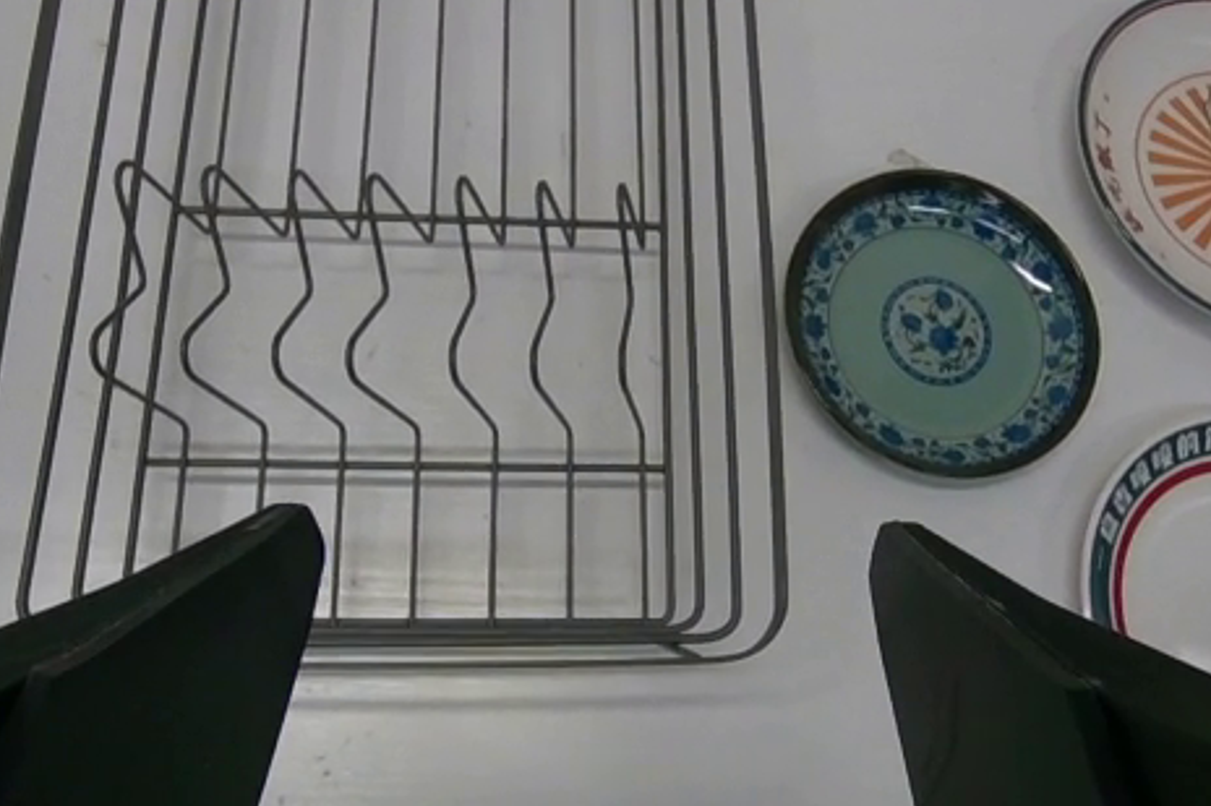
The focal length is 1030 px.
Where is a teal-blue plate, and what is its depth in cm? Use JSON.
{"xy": [935, 303], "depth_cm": 48.3}
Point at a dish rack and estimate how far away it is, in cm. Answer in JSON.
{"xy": [384, 241], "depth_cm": 46.0}
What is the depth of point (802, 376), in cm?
46.6
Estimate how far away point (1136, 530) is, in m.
0.46
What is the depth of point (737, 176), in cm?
49.3
